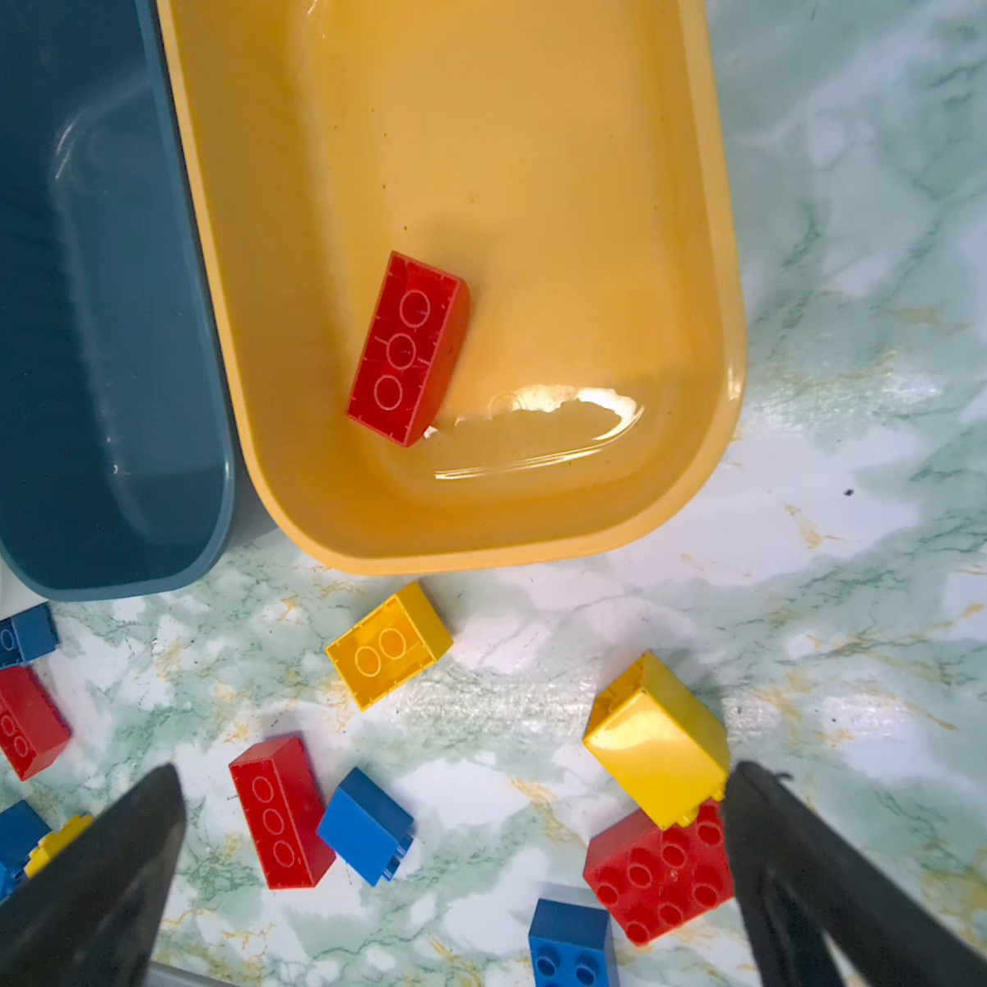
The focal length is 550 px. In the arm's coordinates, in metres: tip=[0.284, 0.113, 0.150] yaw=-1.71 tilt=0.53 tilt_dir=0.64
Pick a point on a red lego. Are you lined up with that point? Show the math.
Red lego: pixel (420, 310)
Where the gripper would land: (576, 579)
Offset right in the picture: about -0.056 m
Offset up in the picture: about 0.100 m
Picture right, in the arm's axes = (cos(yaw), sin(yaw)) = (cos(-1.71), sin(-1.71)) = (-0.139, -0.990)
Picture up, in the arm's axes = (-sin(yaw), cos(yaw)) = (0.990, -0.139)
Move = offset right * picture right + offset up * picture up = -0.056 * (-0.139, -0.990) + 0.100 * (0.990, -0.139) = (0.107, 0.042) m
Target = tip + move = (0.284, 0.113) + (0.107, 0.042) = (0.391, 0.155) m
Distance to move = sqrt(0.107^2 + 0.042^2) = 0.115 m
Lined up (within 0.02 m)? 0.115 >= 0.02, so no
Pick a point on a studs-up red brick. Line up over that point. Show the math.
Studs-up red brick: pixel (656, 875)
Where the gripper would land: (576, 579)
Offset right in the picture: about 0.034 m
Offset up in the picture: about -0.006 m
Picture right, in the arm's axes = (cos(yaw), sin(yaw)) = (cos(-1.71), sin(-1.71)) = (-0.139, -0.990)
Picture up, in the arm's axes = (-sin(yaw), cos(yaw)) = (0.990, -0.139)
Move = offset right * picture right + offset up * picture up = 0.034 * (-0.139, -0.990) + (-0.006) * (0.990, -0.139) = (-0.011, -0.033) m
Target = tip + move = (0.284, 0.113) + (-0.011, -0.033) = (0.273, 0.080) m
Distance to move = sqrt((-0.011)^2 + (-0.033)^2) = 0.035 m
Lined up before moving (within 0.02 m)? 0.035 >= 0.02, so no
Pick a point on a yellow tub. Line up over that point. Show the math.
Yellow tub: pixel (498, 138)
Where the gripper would land: (576, 579)
Offset right in the picture: about -0.032 m
Offset up in the picture: about 0.162 m
Picture right, in the arm's axes = (cos(yaw), sin(yaw)) = (cos(-1.71), sin(-1.71)) = (-0.139, -0.990)
Picture up, in the arm's axes = (-sin(yaw), cos(yaw)) = (0.990, -0.139)
Move = offset right * picture right + offset up * picture up = -0.032 * (-0.139, -0.990) + 0.162 * (0.990, -0.139) = (0.165, 0.009) m
Target = tip + move = (0.284, 0.113) + (0.165, 0.009) = (0.449, 0.122) m
Distance to move = sqrt(0.165^2 + 0.009^2) = 0.165 m
Lined up before moving (within 0.02 m)? 0.165 >= 0.02, so no
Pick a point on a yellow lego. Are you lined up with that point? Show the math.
Yellow lego: pixel (656, 738)
Where the gripper would land: (576, 579)
Offset right in the picture: about 0.033 m
Offset up in the picture: about -0.041 m
Picture right, in the arm's axes = (cos(yaw), sin(yaw)) = (cos(-1.71), sin(-1.71)) = (-0.139, -0.990)
Picture up, in the arm's axes = (-sin(yaw), cos(yaw)) = (0.990, -0.139)
Move = offset right * picture right + offset up * picture up = 0.033 * (-0.139, -0.990) + (-0.041) * (0.990, -0.139) = (-0.045, -0.027) m
Target = tip + move = (0.284, 0.113) + (-0.045, -0.027) = (0.239, 0.086) m
Distance to move = sqrt((-0.045)^2 + (-0.027)^2) = 0.052 m
Lined up (within 0.02 m)? 0.052 >= 0.02, so no
